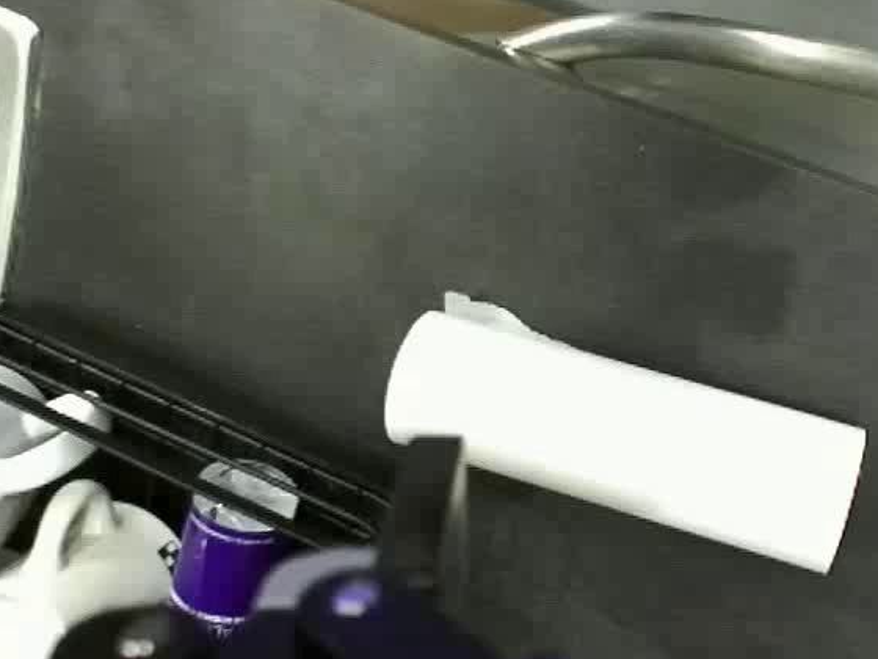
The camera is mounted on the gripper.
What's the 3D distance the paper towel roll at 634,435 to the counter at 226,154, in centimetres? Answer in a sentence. The distance separating the paper towel roll at 634,435 and the counter at 226,154 is roughly 25.9 centimetres.
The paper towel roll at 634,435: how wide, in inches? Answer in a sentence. Side to side, the width of the paper towel roll at 634,435 is about 2.5 inches.
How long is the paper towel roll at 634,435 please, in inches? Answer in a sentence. At its longest, the paper towel roll at 634,435 measures roughly 8.2 inches.
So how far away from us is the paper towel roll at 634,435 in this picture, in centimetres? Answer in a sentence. Relative to the camera, the paper towel roll at 634,435 sits at a depth of 50.5 centimetres.
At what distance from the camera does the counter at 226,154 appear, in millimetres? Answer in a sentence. The counter at 226,154 appears at a camera distance of 587 millimetres.
